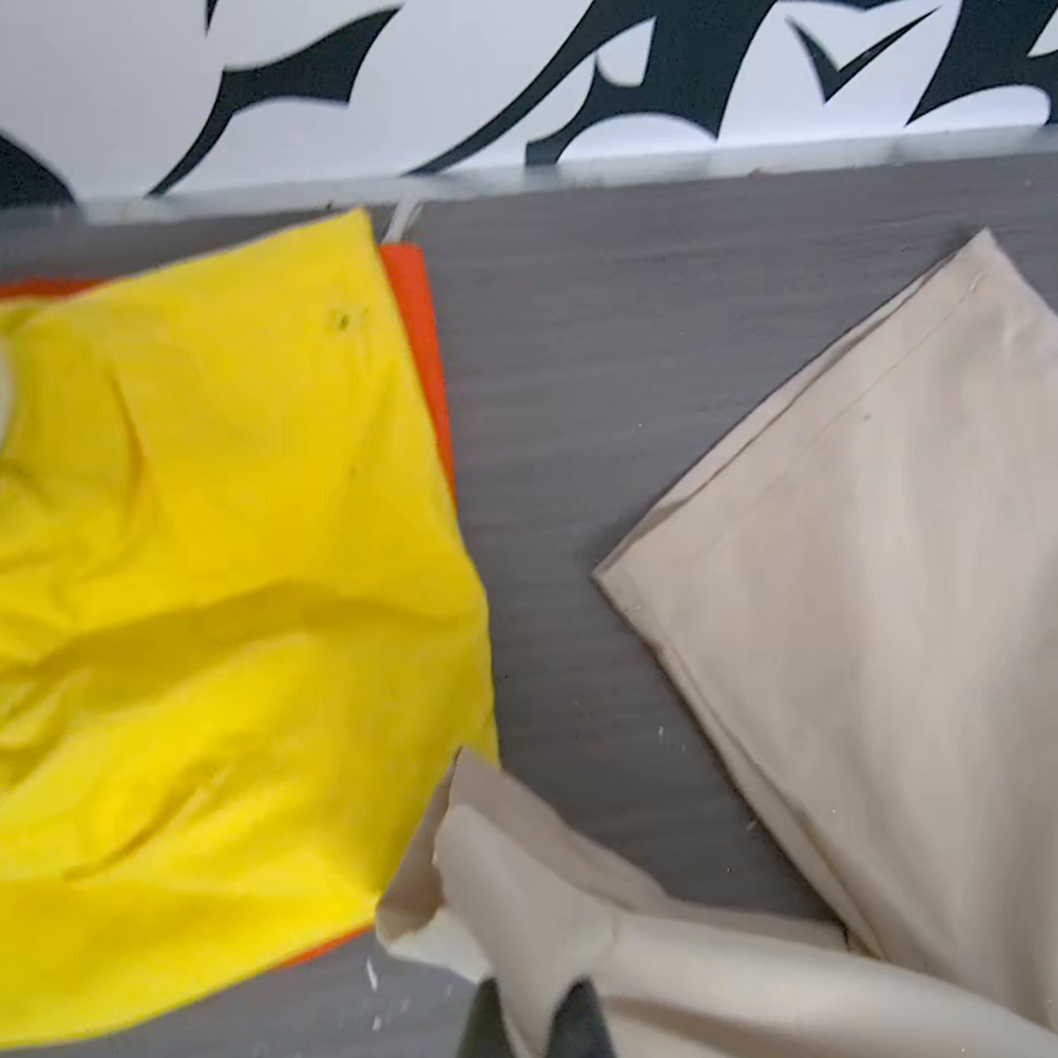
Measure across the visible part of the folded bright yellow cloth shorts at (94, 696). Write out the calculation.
Actual size ≈ 28.4 cm
Edge pixels: (13, 298), (160, 1014)
Apparent size = sqrt((160 - 13)^2 + (1014 - 298)^2) = 731 px
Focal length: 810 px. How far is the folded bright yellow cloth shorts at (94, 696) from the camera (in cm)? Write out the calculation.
Depth = focal length * actual size / apparent size = 810 * 28.4 / 731 = 31.5 cm
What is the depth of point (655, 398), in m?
0.430
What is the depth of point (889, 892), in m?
0.365
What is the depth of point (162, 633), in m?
0.342
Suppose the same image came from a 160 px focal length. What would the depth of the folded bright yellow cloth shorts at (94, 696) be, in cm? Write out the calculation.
Depth = focal length * actual size / apparent size = 160 * 28.4 / 731 = 6.2 cm
